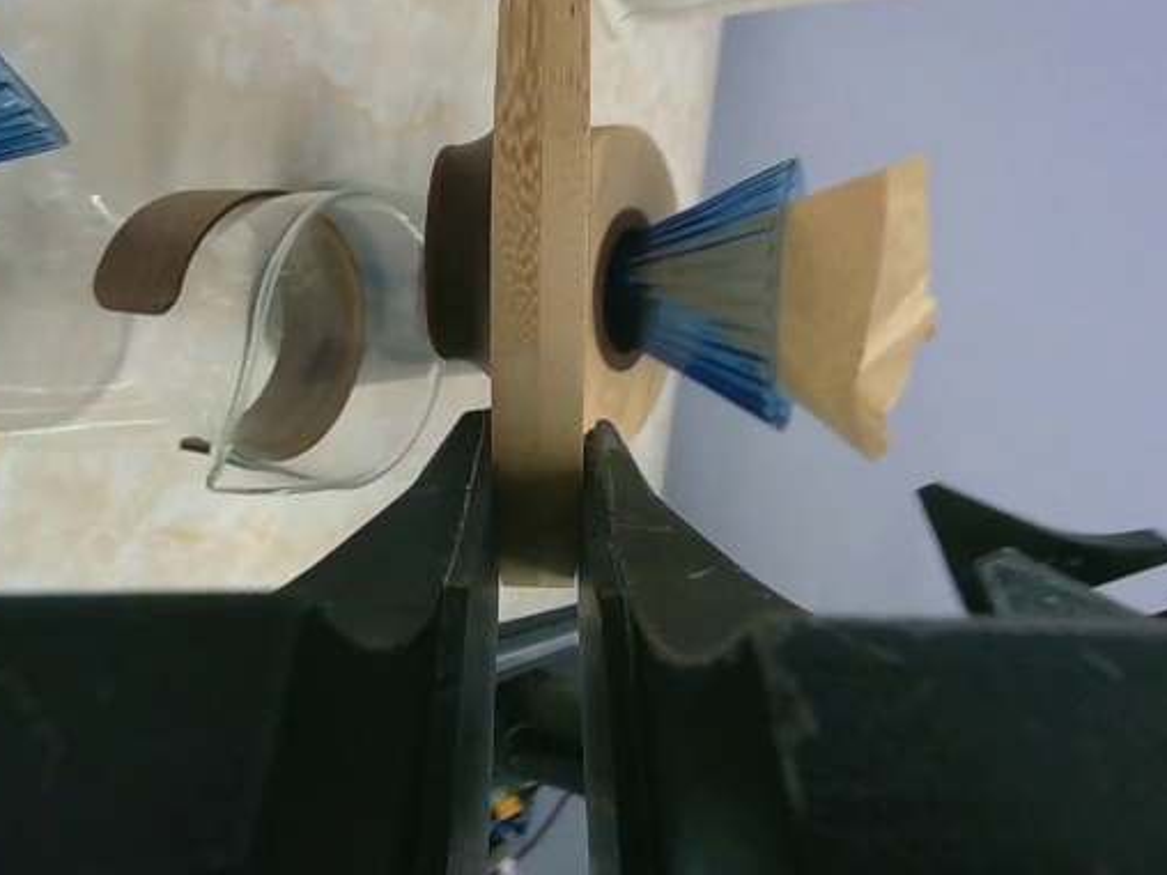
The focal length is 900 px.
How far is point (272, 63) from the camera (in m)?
0.359
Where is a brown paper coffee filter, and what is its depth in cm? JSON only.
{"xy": [858, 311], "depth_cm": 25.2}
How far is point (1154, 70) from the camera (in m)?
0.745
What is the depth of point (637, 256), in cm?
32.9
